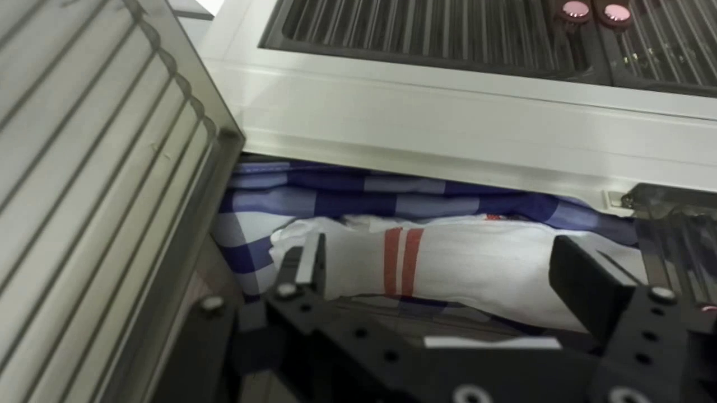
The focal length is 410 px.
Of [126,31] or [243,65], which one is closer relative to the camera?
[126,31]

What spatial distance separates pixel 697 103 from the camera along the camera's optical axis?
0.218 m

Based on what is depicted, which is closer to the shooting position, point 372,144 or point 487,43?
point 372,144

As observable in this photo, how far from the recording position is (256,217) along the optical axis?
0.241 m

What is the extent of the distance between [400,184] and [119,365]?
0.493 feet

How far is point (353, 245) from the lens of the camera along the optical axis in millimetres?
281

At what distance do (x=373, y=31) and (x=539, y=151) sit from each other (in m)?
0.125

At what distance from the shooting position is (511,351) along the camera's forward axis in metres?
0.095

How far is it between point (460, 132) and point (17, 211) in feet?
0.591

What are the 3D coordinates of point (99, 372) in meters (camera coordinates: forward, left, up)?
(0.148, 0.093, -0.061)

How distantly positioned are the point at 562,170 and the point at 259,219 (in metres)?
0.164

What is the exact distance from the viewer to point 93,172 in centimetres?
14.3

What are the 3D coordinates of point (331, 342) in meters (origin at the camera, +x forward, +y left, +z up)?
(0.089, 0.006, -0.030)

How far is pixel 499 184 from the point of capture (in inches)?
8.18

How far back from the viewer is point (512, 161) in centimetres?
19.9

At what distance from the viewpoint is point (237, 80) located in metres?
0.231

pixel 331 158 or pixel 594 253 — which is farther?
pixel 331 158
